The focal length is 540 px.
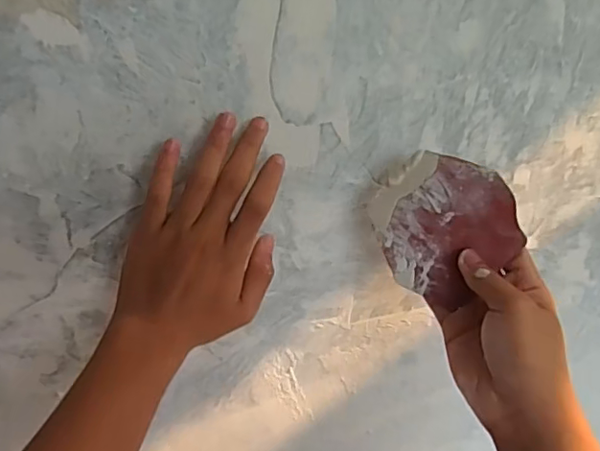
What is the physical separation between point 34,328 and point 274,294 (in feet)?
0.593

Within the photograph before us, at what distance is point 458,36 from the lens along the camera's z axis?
40.3 centimetres

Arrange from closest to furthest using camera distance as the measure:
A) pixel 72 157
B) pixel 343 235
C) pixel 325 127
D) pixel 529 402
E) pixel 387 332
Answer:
pixel 529 402, pixel 72 157, pixel 325 127, pixel 343 235, pixel 387 332

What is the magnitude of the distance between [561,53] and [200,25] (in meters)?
0.283

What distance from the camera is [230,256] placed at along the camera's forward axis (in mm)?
362

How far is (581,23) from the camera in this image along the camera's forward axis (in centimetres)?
42.8

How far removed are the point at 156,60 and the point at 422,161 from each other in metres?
0.194

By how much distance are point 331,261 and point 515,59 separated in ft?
0.701

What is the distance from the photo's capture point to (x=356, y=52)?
1.271 feet

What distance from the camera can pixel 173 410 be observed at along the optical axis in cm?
46.2

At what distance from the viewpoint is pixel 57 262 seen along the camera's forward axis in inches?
15.21

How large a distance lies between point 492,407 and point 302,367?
0.646 ft

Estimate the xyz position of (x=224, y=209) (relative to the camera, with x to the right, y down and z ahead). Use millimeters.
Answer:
(-49, -10, 358)

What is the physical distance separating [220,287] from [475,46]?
26.0cm

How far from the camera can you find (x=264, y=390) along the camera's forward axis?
48.7 centimetres

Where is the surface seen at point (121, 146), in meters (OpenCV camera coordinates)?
(-0.120, -0.053, 0.366)

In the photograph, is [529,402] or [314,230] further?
[314,230]

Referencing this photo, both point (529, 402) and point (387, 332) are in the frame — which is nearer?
point (529, 402)

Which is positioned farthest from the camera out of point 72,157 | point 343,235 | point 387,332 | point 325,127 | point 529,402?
point 387,332

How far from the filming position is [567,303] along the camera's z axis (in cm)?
54.3

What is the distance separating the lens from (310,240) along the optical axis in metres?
0.438

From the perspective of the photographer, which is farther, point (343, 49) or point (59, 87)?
point (343, 49)

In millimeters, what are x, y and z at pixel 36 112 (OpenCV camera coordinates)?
(-167, -71, 345)
